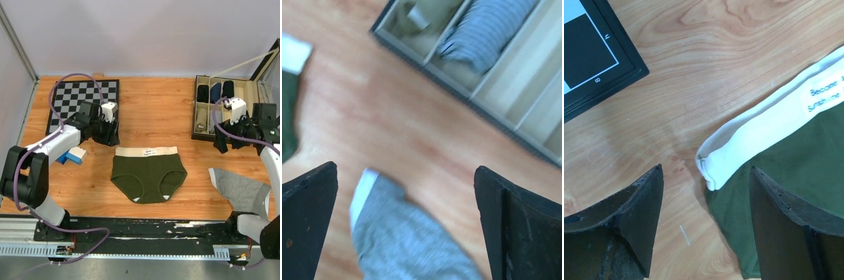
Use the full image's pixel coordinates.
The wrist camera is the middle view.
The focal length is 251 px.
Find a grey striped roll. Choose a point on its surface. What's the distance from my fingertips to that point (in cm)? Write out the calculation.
Where the fingertips would meet: pixel (405, 169), depth ~ 14.9 cm
Grey striped roll: pixel (485, 29), depth ~ 23.9 cm
Forward = object depth - fingertip depth = 23.9 - 14.9 = 9.0 cm
Right of the fingertips ~ 7.4 cm
Down from the fingertips ~ -12.2 cm
Straight-line distance = sqrt(forward**2 + right**2 + down**2) = sqrt(9.0**2 + 7.4**2 + (-12.2)**2) = 16.9 cm
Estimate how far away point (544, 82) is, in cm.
29.9
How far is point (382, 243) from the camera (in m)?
0.309
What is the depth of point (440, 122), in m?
0.309
